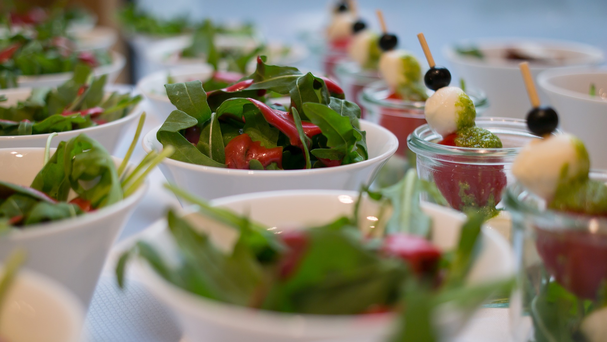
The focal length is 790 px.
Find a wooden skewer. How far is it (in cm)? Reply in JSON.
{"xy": [529, 85], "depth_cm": 31.2}
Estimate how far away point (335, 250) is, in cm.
23.8
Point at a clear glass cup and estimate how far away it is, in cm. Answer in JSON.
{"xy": [470, 163], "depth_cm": 33.6}
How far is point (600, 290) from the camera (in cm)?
26.7
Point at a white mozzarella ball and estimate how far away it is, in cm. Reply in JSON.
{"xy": [550, 163], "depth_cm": 27.6}
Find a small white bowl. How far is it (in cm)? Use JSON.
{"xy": [300, 324], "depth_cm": 22.3}
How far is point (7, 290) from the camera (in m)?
0.241
